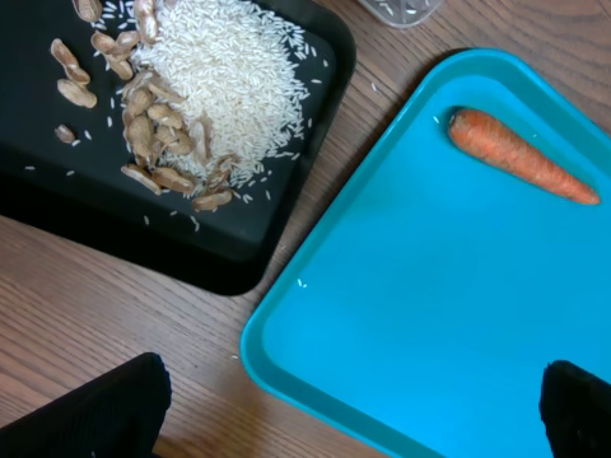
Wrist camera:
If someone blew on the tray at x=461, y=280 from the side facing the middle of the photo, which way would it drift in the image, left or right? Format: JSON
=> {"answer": "right"}
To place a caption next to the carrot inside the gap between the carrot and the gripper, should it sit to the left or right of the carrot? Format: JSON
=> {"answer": "left"}
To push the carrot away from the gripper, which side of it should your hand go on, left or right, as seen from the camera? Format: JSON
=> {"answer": "left"}
